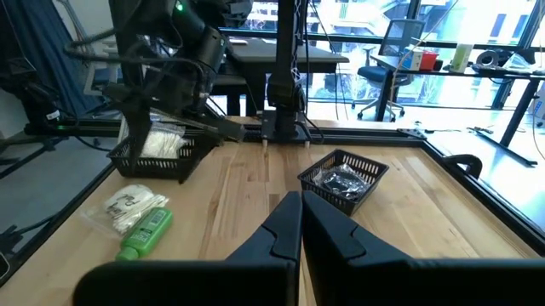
Nearer to camera: pixel (343,12), or pixel (429,162)? pixel (429,162)
Looking at this photo, what's the depth of pixel (130,99)? [inches] Number only. 13.3
Determine the distance from pixel (101,193) to pixel (377,156). [inches] Number only. 23.2
Depth check: is pixel (87,252) in front of pixel (169,187) from the camera's point of view? (Y/N) Y
Which sits further from the lens, pixel (101,193) or pixel (377,156)? pixel (377,156)
Estimate how far pixel (87,252) lies from pixel (169,187) in the physical scene. [inches] Number only. 6.7
